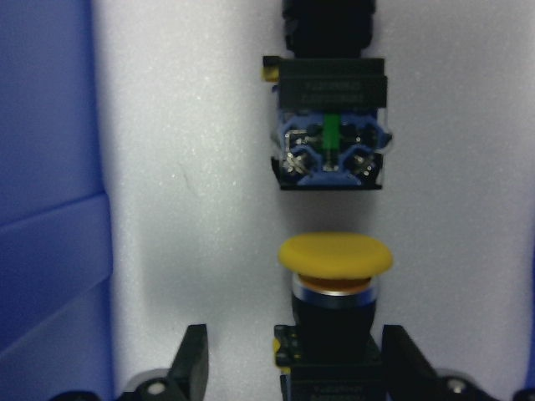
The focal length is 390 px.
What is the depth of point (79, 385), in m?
0.137
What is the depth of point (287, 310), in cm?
15.9
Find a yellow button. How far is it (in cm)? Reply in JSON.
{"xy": [320, 255], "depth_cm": 13.1}
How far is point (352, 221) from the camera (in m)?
0.153
